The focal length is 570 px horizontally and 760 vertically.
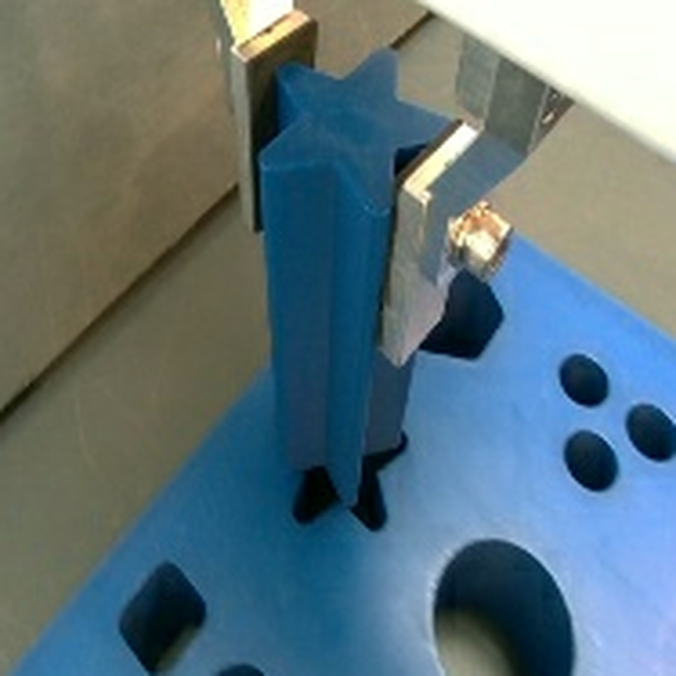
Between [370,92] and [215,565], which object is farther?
[215,565]

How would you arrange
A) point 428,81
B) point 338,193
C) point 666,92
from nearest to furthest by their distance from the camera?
point 666,92, point 338,193, point 428,81

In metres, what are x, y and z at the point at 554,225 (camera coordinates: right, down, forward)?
(0.121, -0.047, 0.328)

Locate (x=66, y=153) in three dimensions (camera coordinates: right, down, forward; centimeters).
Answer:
(-13.0, -6.7, 26.6)

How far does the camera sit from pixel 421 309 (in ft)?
0.397

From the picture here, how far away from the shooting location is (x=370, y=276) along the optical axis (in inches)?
4.67

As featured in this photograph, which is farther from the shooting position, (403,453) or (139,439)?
(139,439)

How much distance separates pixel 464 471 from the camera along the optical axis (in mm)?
198

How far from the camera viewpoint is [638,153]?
0.360 metres

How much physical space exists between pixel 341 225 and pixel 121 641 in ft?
0.388

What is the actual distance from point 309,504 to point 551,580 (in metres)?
0.081

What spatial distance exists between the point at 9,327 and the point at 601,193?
0.324 metres

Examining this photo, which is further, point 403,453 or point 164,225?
point 164,225

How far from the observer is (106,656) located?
163 mm

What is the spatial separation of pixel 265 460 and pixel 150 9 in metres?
0.198

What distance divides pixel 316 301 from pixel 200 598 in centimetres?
8.7

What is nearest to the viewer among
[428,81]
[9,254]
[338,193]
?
[338,193]

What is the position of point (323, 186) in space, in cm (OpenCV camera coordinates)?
(-0.3, -2.4, 12.0)

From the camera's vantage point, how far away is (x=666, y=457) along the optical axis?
0.212m

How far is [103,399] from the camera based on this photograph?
266mm

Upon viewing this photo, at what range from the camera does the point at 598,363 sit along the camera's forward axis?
0.222 m

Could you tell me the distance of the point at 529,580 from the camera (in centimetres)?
19.0

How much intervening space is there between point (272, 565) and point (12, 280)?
16.7 cm
